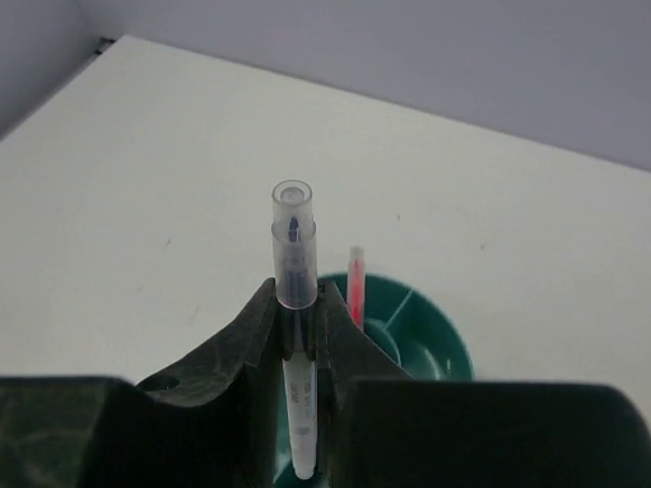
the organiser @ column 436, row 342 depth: 0.34 metres
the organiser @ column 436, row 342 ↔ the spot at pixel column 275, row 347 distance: 0.26 metres
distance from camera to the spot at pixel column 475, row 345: 0.40 metres
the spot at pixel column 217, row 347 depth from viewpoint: 0.09 metres
